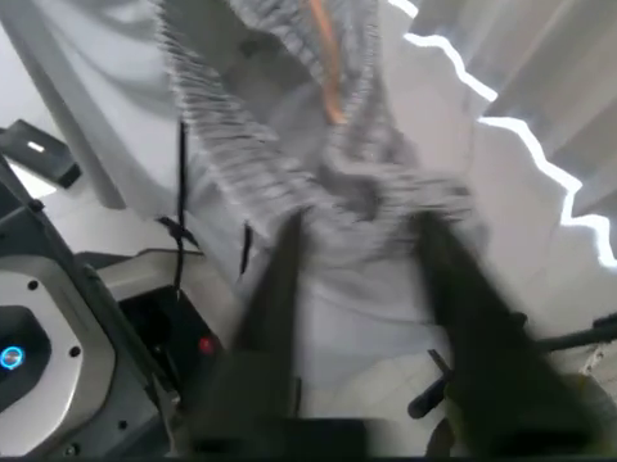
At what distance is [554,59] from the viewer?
1121 millimetres

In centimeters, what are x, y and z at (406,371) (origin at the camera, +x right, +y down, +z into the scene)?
(24.2, 34.4, 100.5)

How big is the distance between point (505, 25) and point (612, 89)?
1.195 ft

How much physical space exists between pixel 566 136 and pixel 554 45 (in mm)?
270

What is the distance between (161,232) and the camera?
1064 millimetres

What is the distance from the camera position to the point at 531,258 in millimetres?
1174

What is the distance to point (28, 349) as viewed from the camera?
30.3 cm

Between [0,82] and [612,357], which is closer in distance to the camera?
[612,357]

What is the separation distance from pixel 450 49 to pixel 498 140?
37.8 centimetres

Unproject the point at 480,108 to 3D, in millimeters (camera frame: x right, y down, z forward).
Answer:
(574, -412, 1354)

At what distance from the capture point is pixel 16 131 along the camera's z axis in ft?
3.531

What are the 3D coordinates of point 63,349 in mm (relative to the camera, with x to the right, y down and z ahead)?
(-168, 82, 291)

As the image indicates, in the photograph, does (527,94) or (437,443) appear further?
(527,94)

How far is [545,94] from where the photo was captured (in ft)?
3.958

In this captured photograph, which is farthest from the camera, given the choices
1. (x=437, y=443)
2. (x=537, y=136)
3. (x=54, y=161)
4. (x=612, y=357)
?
(x=537, y=136)

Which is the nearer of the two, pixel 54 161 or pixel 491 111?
pixel 54 161

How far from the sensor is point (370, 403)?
38.09 inches

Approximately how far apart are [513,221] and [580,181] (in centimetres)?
26.9

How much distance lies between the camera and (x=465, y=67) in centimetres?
139.4

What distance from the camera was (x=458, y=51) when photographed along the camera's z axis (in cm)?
140.8

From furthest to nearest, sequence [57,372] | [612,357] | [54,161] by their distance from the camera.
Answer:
1. [54,161]
2. [612,357]
3. [57,372]

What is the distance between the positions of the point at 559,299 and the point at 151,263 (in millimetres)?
1073

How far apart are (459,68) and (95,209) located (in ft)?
4.019
